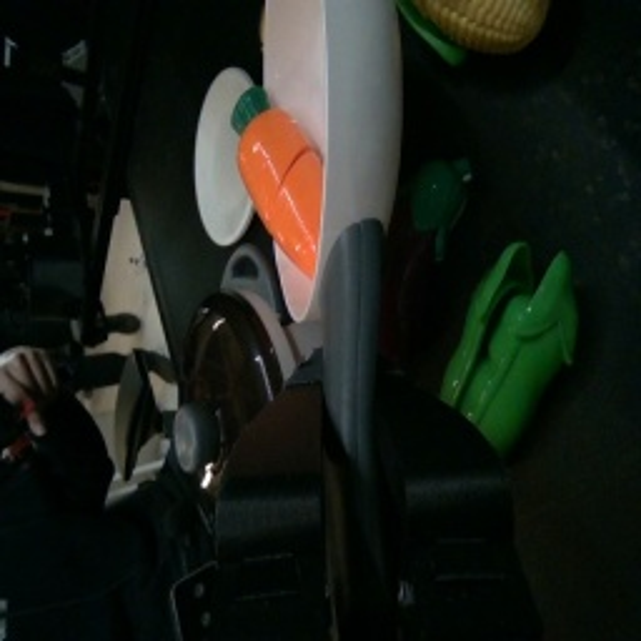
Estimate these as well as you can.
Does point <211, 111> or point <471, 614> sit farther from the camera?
Point <211, 111>.
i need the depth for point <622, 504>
5.0 inches.
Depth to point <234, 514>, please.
2.8 inches.
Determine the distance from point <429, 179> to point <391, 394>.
3.8 inches.
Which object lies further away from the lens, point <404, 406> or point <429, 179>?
Point <429, 179>.
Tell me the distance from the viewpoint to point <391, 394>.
4.0 inches.
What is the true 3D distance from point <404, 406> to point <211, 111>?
13.9 inches.
